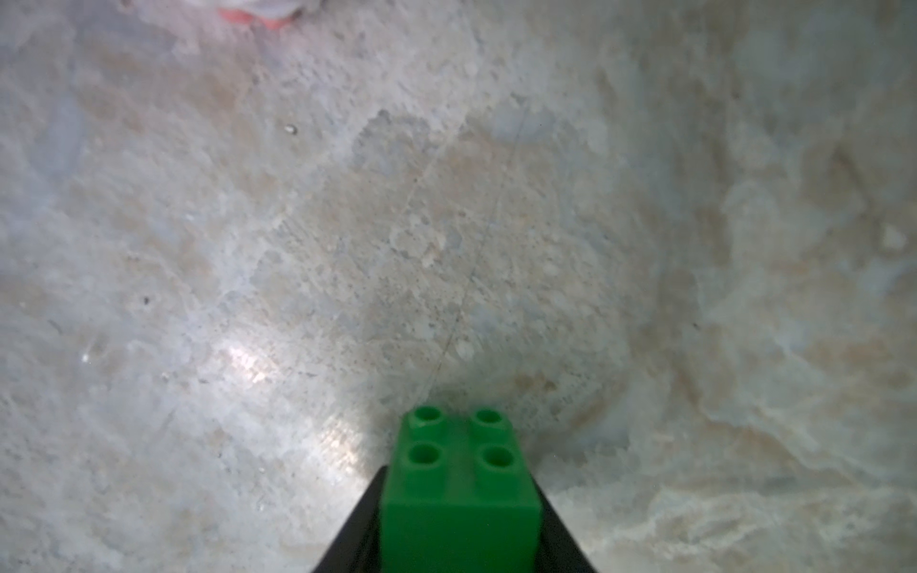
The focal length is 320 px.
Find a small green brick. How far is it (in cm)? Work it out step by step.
Position in the image: (460, 508)
Opposite edges: (383, 489), (535, 489)
Size in the image = 535 - 383 = 152 px
Actual size ≈ 3.0 cm
Depth = focal length * actual size / size in the image = 320 * 3.0 / 152 = 6.3 cm
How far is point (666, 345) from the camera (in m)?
0.09
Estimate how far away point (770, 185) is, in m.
0.09
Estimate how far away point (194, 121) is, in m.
0.08
